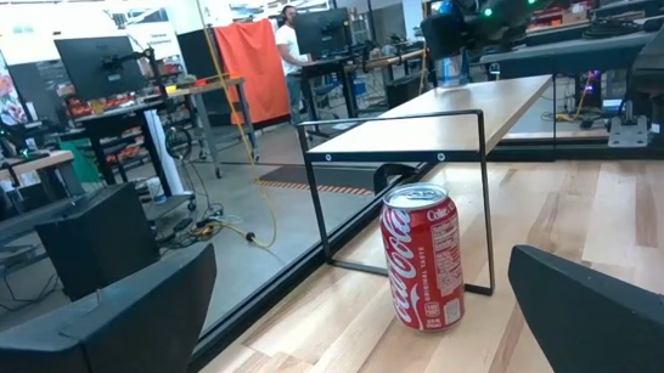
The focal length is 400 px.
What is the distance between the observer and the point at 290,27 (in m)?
4.656

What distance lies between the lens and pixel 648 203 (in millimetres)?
480

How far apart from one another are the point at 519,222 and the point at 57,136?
3452 mm

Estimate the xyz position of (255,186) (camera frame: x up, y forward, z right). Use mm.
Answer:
(-2, 3851, -746)

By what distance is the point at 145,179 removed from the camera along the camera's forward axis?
3.812m

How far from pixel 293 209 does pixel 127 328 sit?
2.998 meters

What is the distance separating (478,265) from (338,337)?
0.572 feet

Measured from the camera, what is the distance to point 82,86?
264.1 centimetres

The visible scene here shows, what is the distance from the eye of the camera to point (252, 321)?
414 millimetres

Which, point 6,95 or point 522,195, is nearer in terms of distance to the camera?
point 522,195

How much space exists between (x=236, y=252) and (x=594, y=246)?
2.340m

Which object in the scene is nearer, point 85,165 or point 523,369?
point 523,369

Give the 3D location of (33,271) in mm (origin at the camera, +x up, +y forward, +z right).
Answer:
(-633, 2864, -2222)

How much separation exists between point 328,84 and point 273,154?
1210 mm

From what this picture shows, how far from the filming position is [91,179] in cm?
349.2

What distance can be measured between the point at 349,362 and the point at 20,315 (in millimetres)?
2774

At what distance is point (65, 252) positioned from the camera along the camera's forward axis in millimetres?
2061

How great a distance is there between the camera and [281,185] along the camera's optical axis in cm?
371.2

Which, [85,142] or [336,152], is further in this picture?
[85,142]

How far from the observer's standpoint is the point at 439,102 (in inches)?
22.43

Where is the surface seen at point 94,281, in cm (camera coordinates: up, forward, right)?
(-51.9, 211.6, -130.2)

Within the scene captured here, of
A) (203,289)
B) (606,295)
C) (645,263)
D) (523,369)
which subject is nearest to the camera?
(606,295)

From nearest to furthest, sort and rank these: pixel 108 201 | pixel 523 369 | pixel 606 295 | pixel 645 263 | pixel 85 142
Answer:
pixel 606 295 < pixel 523 369 < pixel 645 263 < pixel 108 201 < pixel 85 142
